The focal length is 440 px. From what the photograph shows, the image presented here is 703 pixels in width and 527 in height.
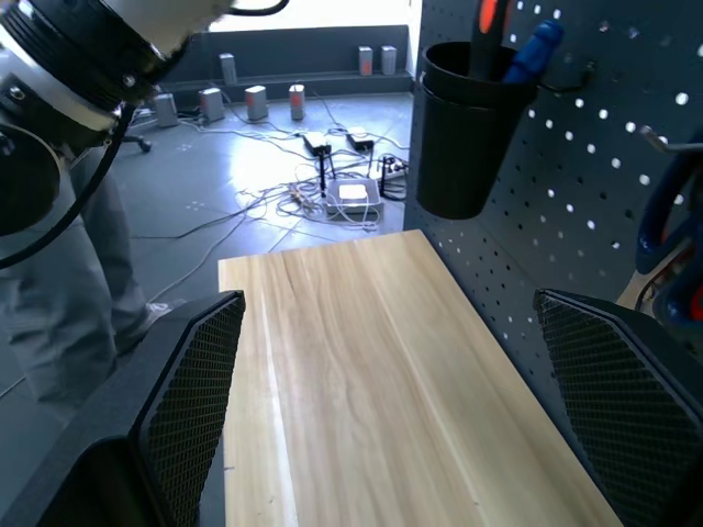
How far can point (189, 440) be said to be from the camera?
7.0cm

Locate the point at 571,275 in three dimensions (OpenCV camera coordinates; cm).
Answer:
(16.7, 0.9, 31.9)

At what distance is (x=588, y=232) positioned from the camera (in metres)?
0.292

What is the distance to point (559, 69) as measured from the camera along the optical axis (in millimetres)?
291

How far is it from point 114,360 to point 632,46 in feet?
3.349

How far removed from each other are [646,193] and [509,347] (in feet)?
0.752

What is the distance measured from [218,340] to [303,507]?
29.5 centimetres

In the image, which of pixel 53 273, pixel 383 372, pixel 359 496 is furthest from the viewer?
pixel 53 273

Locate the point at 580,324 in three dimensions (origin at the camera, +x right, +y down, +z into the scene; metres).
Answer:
(0.047, 0.012, 0.086)

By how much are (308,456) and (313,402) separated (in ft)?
0.168

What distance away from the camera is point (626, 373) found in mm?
72

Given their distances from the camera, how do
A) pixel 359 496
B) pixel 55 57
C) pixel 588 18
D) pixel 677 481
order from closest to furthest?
1. pixel 677 481
2. pixel 55 57
3. pixel 588 18
4. pixel 359 496

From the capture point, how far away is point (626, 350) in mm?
72

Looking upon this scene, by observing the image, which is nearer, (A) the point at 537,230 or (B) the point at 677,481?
(B) the point at 677,481

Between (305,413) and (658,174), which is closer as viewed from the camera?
(658,174)

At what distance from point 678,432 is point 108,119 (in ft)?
0.898

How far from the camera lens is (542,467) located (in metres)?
0.346

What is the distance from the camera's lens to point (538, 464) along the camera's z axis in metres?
0.348

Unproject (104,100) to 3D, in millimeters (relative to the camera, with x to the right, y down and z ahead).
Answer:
(-128, -87, 228)

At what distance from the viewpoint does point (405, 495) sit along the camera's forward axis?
333 millimetres

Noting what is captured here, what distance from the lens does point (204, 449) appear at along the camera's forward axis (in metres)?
0.076

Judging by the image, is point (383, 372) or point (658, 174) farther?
point (383, 372)

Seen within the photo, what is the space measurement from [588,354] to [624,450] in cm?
1.8
